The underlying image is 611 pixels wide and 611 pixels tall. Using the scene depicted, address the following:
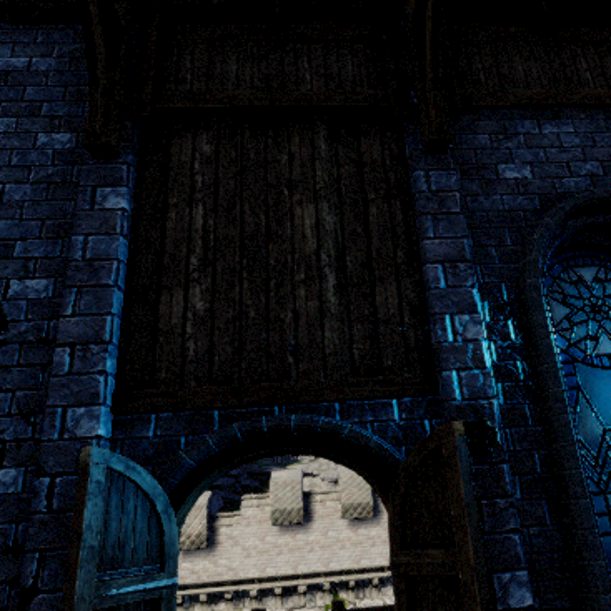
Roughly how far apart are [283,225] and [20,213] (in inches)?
88.7

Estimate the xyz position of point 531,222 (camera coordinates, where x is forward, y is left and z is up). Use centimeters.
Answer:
(476, -213, 77)

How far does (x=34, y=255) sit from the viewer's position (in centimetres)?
474

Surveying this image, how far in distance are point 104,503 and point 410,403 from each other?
228 cm

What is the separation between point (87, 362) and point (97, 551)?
57.4 inches

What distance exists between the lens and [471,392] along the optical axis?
4.10m

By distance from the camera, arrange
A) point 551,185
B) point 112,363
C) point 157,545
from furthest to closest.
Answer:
point 551,185 → point 112,363 → point 157,545

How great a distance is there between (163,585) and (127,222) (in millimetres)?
2894

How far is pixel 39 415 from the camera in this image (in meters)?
4.21

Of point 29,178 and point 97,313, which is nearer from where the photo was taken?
point 97,313

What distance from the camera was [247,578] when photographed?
22324mm

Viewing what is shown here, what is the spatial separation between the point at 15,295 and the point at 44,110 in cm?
191

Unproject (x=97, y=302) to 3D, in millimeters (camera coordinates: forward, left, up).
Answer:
(4480, 1634, 27)

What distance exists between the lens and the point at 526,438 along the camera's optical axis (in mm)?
4012

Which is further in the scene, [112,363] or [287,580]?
[287,580]

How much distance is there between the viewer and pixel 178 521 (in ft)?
13.7

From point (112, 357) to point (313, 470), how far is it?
195 feet

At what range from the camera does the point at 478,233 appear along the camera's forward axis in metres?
4.72

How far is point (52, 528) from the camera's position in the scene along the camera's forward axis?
384 centimetres

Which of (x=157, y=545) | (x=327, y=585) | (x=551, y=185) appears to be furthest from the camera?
(x=327, y=585)

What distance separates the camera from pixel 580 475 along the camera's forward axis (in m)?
3.63

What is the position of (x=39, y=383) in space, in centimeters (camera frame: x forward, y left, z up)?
(431, 199, -60)
